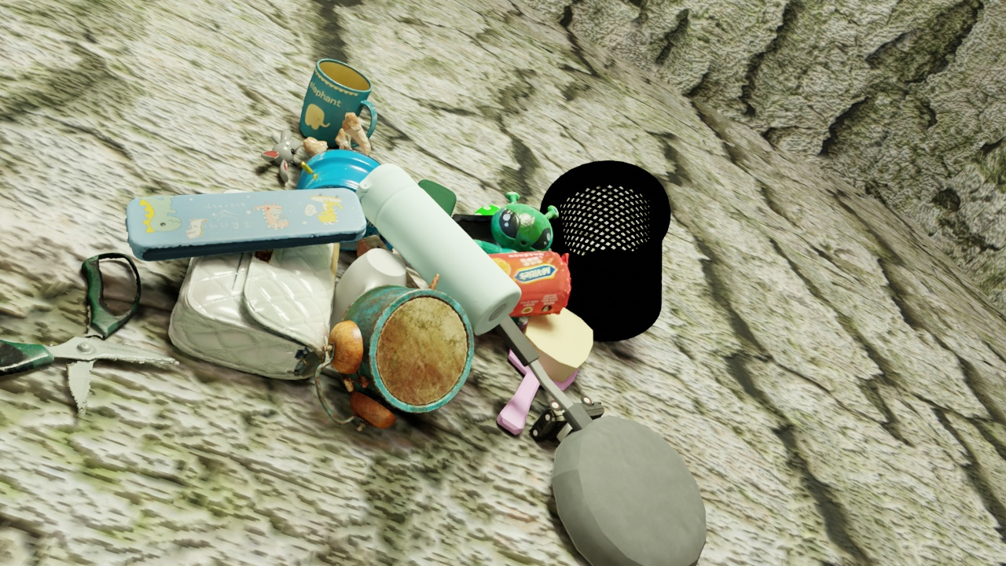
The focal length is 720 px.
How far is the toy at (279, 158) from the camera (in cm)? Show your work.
Opposite edges: (272, 138), (301, 166)
Actual span across the view ≈ 5.3 cm
Apparent span = √((301 − 272)² + (166 − 138)²) = 40 px
Distance from the camera = focal length × actual span ÷ apparent span = 720 × 5.3 ÷ 40 = 95.4 cm
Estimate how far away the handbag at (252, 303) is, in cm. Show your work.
Opposite edges: (170, 315), (331, 315)
Actual span across the view ≈ 15.5 cm
Apparent span = 331 − 170 = 161 px
Distance from the camera = focal length × actual span ÷ apparent span = 720 × 15.5 ÷ 161 = 69.3 cm
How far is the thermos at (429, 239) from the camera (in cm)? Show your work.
Opposite edges: (369, 173), (508, 318)
Actual span across the view ≈ 20.8 cm
Apparent span = √((508 − 369)² + (318 − 173)²) = 201 px
Distance from the camera = focal length × actual span ÷ apparent span = 720 × 20.8 ÷ 201 = 74.5 cm
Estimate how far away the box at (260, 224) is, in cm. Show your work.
Opposite edges: (126, 230), (362, 209)
Actual span across the view ≈ 21.8 cm
Apparent span = √((362 − 126)² + (230 − 209)²) = 237 px
Distance from the camera = focal length × actual span ÷ apparent span = 720 × 21.8 ÷ 237 = 66.2 cm
